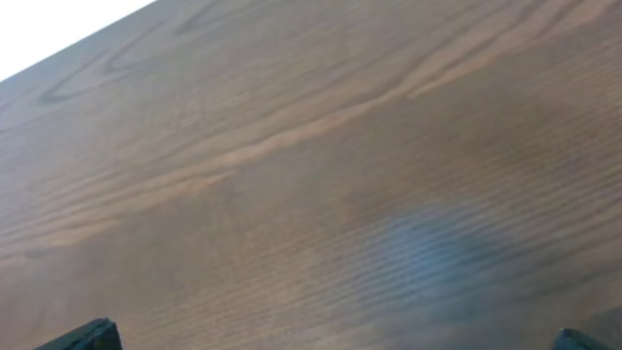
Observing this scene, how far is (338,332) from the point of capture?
236mm

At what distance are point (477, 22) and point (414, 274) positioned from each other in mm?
205

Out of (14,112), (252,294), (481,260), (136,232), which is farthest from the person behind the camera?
(14,112)

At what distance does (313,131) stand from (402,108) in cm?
6.7

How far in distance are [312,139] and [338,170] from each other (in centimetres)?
3.9

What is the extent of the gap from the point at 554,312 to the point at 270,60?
0.307 m

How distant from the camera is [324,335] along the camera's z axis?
0.779ft

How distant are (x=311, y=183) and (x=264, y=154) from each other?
0.175ft

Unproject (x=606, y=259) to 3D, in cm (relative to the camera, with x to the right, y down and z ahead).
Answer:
(14.3, 4.1, 20.3)

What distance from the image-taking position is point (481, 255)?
9.01 inches

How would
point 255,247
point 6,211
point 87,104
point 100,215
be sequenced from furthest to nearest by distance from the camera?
point 87,104, point 6,211, point 100,215, point 255,247

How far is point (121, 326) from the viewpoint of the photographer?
0.298 metres

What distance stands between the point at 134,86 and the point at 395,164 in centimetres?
31.7

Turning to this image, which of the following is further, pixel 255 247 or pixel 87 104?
pixel 87 104

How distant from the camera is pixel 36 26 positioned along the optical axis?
61.8cm

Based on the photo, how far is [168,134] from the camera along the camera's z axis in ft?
1.323

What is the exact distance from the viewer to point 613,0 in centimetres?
29.3

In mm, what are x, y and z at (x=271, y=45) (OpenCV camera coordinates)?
(-36, -120, 420)

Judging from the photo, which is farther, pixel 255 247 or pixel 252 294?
pixel 255 247

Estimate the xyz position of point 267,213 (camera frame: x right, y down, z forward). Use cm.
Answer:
(-2.9, 2.6, 30.4)

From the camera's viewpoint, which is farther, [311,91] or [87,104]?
[87,104]

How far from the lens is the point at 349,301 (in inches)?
9.59

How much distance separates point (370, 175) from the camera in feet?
0.946
